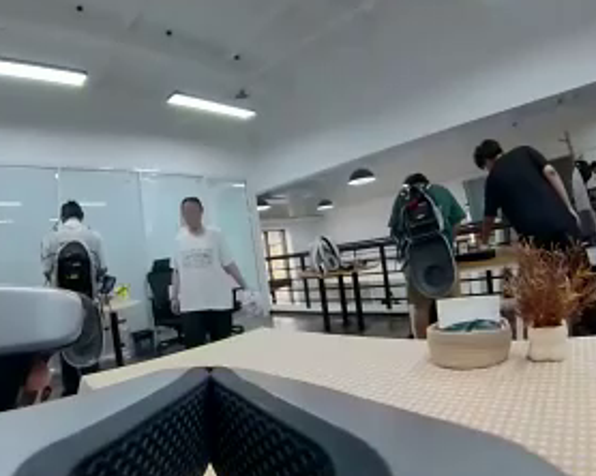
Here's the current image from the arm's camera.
Operator: From the camera's viewpoint, is the spot at 103,176 closer in than the spot at 226,213?
Robot: Yes.
Operator: What depth would a depth sensor at the camera report for the spot at 22,71 in metres? A rough figure will do. Just the number.
Robot: 1.8
Operator: Determine whether the spot at 260,65 is positioned farther from the camera than the spot at 129,224.
Robot: Yes.
